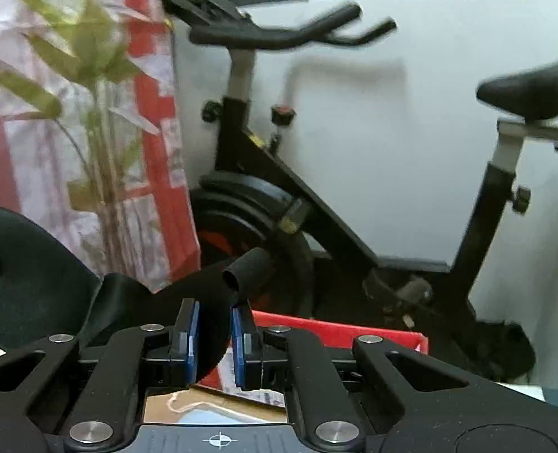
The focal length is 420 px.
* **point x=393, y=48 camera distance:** 952 mm
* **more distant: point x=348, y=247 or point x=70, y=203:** Point x=348, y=247
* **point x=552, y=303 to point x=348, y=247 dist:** 620 mm
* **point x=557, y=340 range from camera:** 829 mm
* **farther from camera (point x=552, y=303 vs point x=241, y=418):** Point x=552, y=303
